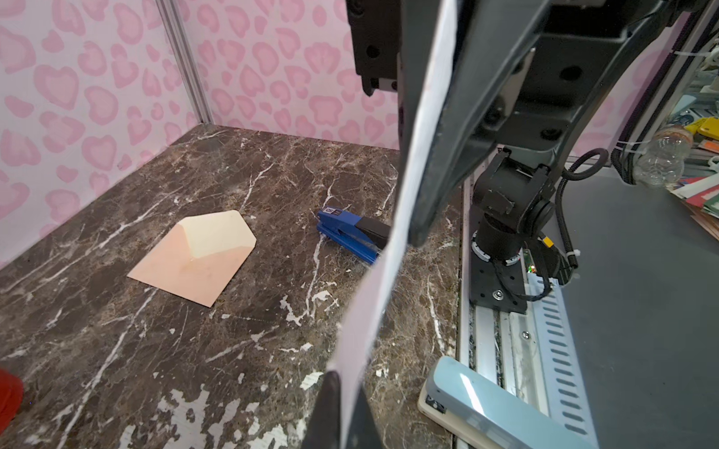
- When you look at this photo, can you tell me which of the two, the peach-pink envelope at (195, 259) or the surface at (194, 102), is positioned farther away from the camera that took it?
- The surface at (194, 102).
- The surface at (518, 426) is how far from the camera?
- Around 10.7 inches.
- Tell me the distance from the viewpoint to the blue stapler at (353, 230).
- Around 18.2 inches.
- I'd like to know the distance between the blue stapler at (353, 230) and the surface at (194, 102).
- Around 25.9 inches.
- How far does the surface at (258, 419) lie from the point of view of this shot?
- Around 12.5 inches.
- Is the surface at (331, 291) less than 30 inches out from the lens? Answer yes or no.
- Yes.
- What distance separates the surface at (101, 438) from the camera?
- Around 11.8 inches.
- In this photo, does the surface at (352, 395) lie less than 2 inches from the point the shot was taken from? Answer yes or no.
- No.
